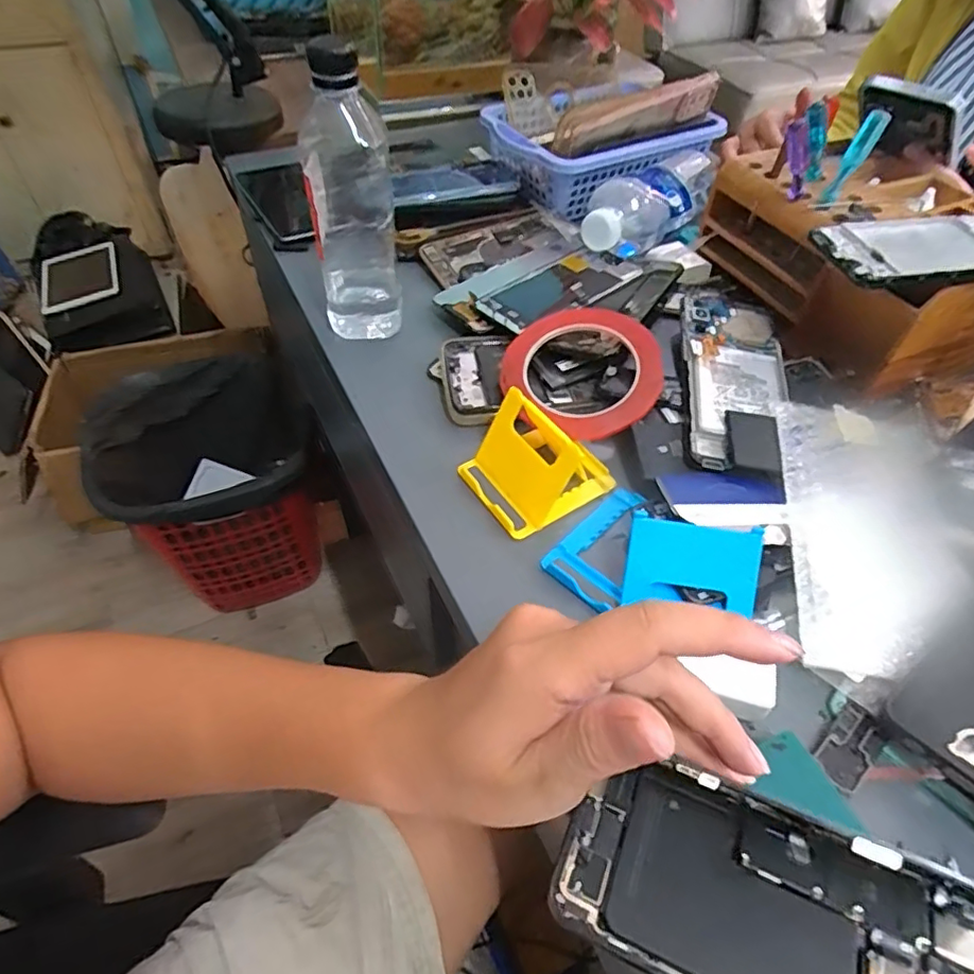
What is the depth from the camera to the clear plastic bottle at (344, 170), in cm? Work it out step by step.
Opposite edges: (332, 36), (363, 341)
Physical size across the view ≈ 21.9 cm
Apparent size = √((363 - 332)² + (341 - 36)²) = 307 px
Focal length ≈ 610 px
Depth = focal length · physical size / apparent size = 610 · 21.9 / 307 = 43.5 cm
